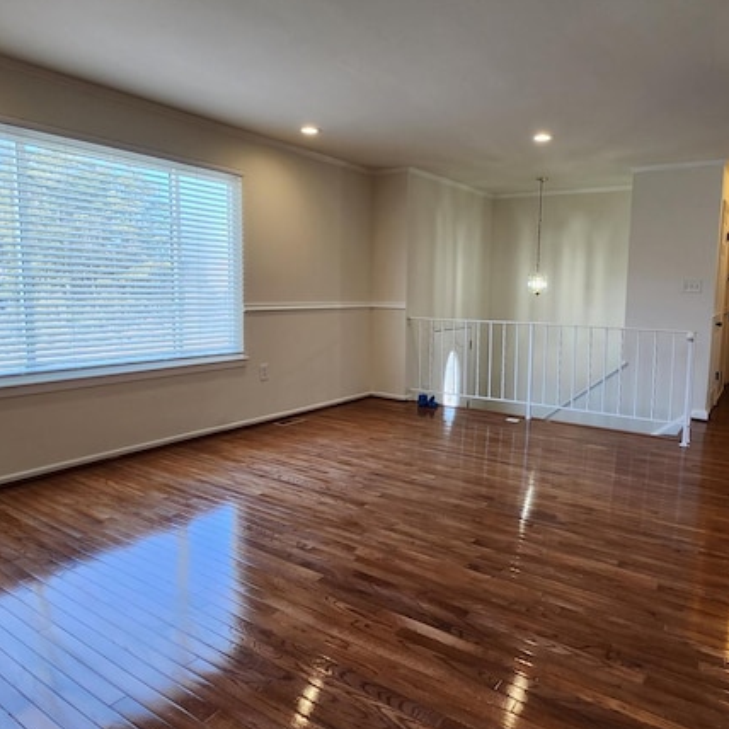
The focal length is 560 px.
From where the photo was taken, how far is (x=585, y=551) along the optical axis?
101 inches

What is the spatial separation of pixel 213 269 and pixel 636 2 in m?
3.38

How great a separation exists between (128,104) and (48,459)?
2376mm

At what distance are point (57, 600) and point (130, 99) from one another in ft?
10.2

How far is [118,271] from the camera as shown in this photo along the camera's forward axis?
3.91 m

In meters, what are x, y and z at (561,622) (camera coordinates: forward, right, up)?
(2.04, 0.73, -0.95)

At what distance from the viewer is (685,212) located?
5.00 metres

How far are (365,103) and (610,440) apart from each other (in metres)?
3.20

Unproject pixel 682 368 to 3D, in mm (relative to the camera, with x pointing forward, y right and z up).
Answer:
(5166, 3086, -35)

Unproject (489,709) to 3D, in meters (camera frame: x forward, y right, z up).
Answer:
(1.63, 0.37, -1.00)

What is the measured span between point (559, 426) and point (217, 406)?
296 cm

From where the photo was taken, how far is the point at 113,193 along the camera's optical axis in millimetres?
3829

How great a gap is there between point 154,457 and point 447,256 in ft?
13.2

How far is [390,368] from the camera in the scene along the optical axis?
6137mm

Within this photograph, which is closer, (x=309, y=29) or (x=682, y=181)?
(x=309, y=29)

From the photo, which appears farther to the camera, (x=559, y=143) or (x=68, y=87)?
(x=559, y=143)

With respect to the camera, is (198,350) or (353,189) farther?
(353,189)

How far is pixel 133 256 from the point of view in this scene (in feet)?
13.1

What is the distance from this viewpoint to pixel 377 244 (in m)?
6.03

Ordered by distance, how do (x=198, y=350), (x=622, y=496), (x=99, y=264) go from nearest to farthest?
(x=622, y=496) → (x=99, y=264) → (x=198, y=350)

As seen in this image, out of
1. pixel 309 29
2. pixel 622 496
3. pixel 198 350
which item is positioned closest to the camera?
pixel 309 29

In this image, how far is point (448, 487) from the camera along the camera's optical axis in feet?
11.2

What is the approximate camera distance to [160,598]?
229 centimetres
